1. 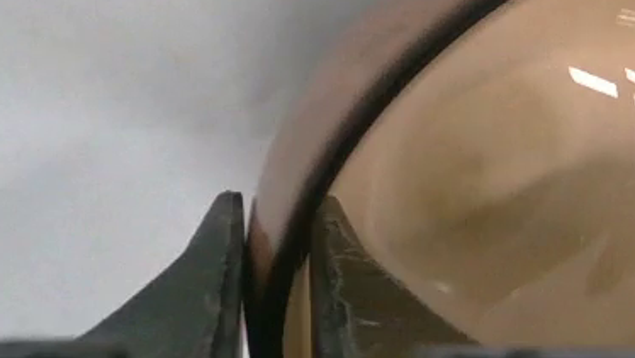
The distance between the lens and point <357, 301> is 9.3 centimeters.
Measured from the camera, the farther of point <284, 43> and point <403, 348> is point <284, 43>.
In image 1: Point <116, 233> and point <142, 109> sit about 3.0 centimeters from each other.
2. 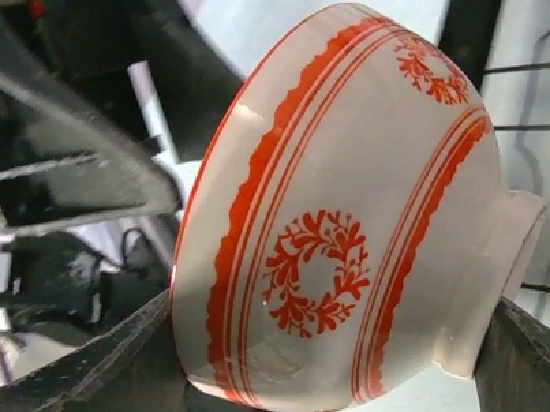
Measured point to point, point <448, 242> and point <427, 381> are 26.1 centimeters apart.
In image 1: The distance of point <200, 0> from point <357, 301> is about 7.9 centimeters.
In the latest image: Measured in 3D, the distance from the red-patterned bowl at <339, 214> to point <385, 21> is 4.8 centimeters.
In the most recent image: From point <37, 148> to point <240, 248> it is 14.5 centimeters.
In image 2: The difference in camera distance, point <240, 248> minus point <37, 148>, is -11.7 centimeters.
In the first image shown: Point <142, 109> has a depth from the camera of 15.1 centimeters.
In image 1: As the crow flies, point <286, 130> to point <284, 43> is 1.9 centimeters.
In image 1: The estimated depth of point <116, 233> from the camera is 16.2 centimeters.
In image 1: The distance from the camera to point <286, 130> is 15.6 centimeters.
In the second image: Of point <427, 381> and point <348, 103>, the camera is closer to point <348, 103>.
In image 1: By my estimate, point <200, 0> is 14.6 centimeters from the camera.
